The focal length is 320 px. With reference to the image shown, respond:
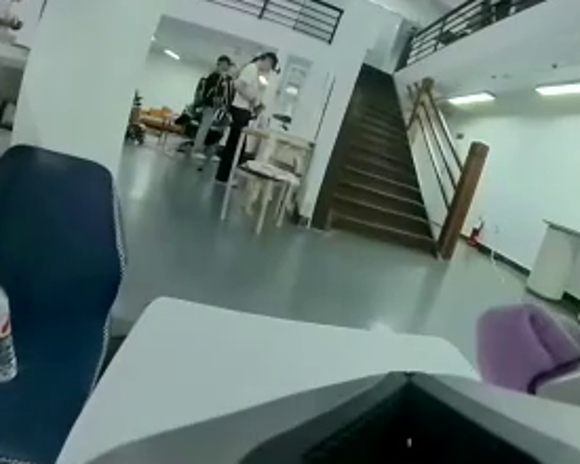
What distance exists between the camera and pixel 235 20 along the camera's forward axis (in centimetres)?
499.0

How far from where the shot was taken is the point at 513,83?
120.56 inches

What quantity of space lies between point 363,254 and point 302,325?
6.325 feet

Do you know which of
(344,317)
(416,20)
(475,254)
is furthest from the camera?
(416,20)

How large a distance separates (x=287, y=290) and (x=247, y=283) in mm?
204

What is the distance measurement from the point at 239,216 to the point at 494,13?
3816mm

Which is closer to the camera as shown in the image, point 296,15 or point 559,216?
point 559,216

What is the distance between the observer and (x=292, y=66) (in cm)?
514.2

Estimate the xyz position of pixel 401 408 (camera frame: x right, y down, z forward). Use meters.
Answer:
(0.032, 0.057, 0.091)

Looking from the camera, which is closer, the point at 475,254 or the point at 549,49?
the point at 549,49

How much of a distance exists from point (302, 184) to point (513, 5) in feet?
10.167

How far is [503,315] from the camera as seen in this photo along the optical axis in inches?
5.85

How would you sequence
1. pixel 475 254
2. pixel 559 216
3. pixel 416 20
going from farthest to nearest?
pixel 416 20 > pixel 475 254 > pixel 559 216

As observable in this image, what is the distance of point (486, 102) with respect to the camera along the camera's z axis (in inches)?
143.86

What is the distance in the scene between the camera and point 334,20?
200.69 inches

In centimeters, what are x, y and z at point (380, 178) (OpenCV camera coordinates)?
(94.8, -58.3, 330.1)

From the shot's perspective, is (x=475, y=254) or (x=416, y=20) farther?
(x=416, y=20)

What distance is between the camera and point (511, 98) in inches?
126.23

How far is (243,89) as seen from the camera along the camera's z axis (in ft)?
9.940

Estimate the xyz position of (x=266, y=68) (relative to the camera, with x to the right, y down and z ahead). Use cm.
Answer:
(-29.4, -156.3, 298.1)

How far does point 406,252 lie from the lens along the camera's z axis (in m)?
2.761

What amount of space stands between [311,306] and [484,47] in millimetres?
3300

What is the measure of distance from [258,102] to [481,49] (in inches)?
98.22
